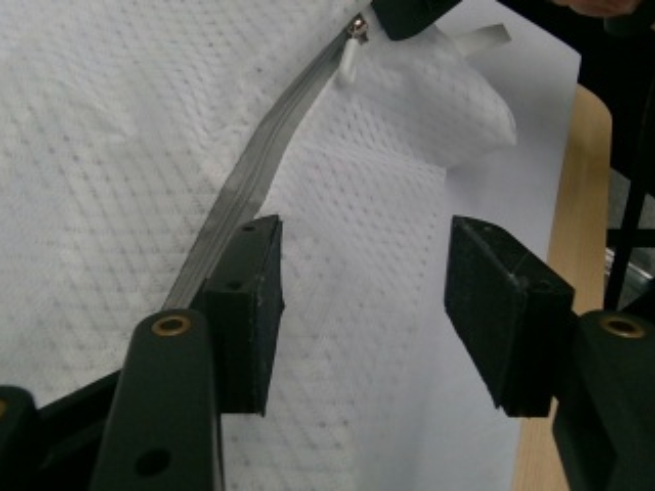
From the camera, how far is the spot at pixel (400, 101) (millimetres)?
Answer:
208 millimetres.
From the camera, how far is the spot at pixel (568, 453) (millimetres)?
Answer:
72 millimetres.
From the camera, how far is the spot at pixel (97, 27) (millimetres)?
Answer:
196 millimetres.
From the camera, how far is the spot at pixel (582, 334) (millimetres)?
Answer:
70 millimetres.
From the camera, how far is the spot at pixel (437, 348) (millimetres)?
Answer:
183 millimetres.
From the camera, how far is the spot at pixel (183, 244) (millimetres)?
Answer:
161 millimetres.
